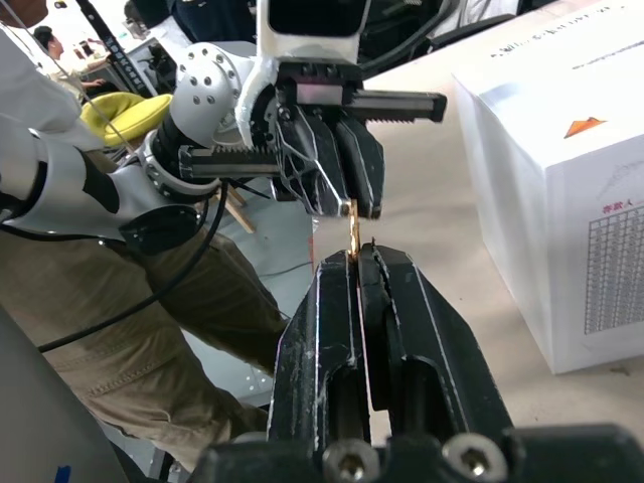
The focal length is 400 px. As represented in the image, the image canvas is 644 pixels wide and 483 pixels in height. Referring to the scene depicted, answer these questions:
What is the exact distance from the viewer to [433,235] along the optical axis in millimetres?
328

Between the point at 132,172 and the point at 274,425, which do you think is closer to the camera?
the point at 274,425

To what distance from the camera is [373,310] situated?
0.074 metres

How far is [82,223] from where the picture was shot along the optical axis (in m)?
0.293

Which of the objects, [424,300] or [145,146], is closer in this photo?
[424,300]

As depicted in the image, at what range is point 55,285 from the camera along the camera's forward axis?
46.8 cm

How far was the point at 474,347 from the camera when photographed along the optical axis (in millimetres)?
65

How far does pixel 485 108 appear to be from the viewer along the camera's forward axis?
0.188 m

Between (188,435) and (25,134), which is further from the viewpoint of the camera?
(188,435)

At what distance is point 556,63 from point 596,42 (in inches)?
0.81

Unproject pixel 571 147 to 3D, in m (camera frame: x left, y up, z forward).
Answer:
(-0.090, 0.033, 0.141)

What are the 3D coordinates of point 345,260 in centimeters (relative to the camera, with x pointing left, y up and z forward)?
(-0.6, -0.4, 8.8)

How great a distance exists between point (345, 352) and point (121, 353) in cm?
55.9

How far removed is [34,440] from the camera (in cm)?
17.2

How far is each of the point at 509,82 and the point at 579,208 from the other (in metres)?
0.079

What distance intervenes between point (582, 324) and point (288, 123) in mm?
163

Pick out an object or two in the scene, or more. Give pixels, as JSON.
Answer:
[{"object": "coin", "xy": [354, 229]}]

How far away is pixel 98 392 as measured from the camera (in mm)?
537
